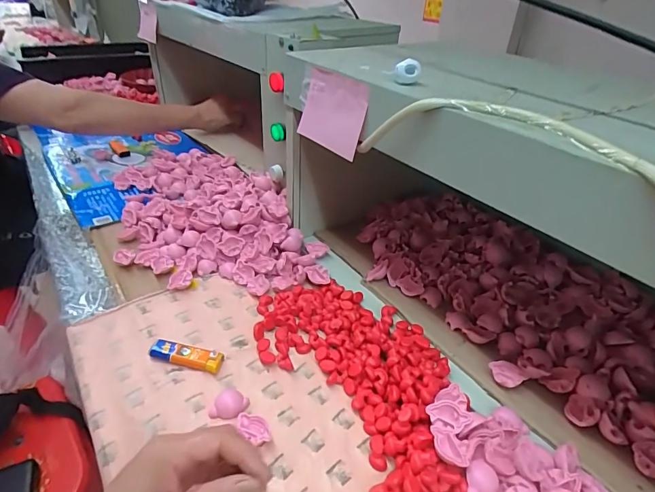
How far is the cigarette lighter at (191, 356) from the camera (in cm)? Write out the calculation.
Edge pixels: (150, 346), (221, 364)
Actual span: about 7.9 cm
Apparent span = sqrt((221 - 150)^2 + (364 - 346)^2) = 73 px
Focal length: about 410 px
Distance from the camera = focal length * actual span / apparent span = 410 * 7.9 / 73 = 44.4 cm
